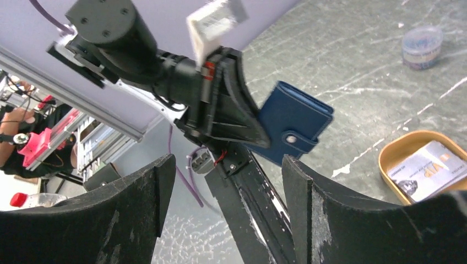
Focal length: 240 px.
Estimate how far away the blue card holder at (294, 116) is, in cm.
29.2
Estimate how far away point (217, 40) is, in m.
0.240
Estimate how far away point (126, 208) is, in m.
0.085
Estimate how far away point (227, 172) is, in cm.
55.5
